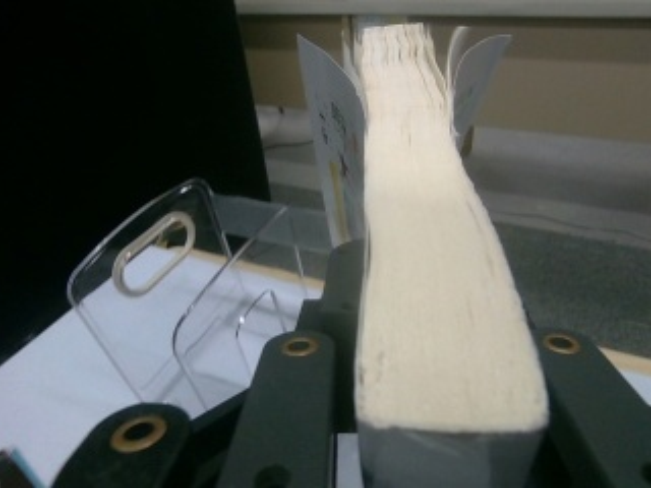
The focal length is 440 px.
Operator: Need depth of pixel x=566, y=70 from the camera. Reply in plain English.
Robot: Maybe 3.9 feet.
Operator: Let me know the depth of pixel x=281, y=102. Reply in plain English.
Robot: Estimated at 5.8 feet.
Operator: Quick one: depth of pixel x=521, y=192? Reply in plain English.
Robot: Estimated at 5.5 feet.
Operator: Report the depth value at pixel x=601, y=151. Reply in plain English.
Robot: Depth: 6.1 feet.
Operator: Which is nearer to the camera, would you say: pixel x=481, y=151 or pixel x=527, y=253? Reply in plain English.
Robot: Pixel x=527, y=253 is in front.
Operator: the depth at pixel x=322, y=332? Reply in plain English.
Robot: It's roughly 0.3 feet from the lens.
